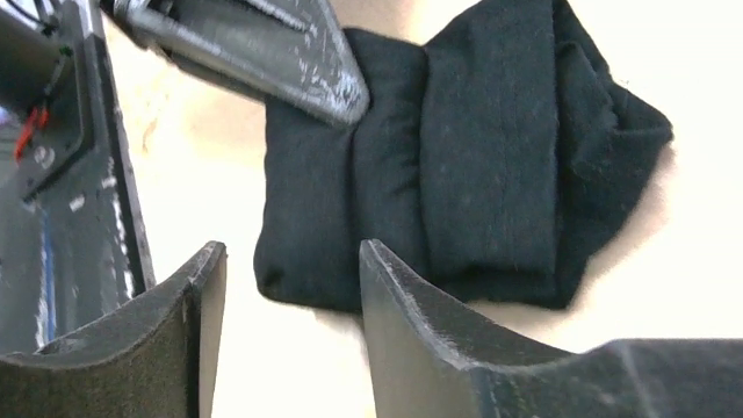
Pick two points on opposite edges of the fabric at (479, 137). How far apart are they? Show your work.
Real span ≈ 12.2 cm
Opposite edges: (266, 141), (671, 135)
Apparent span = √((671 - 266)² + (141 - 135)²) = 405 px
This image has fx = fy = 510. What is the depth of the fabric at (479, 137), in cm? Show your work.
Depth = focal length × real span / apparent span = 510 × 12.2 / 405 = 15.4 cm
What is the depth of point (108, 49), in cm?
38.0
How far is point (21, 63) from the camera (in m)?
0.345
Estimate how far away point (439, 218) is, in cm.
15.0
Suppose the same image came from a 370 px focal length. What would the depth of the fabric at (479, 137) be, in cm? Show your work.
Depth = focal length × real span / apparent span = 370 × 12.2 / 405 = 11.1 cm
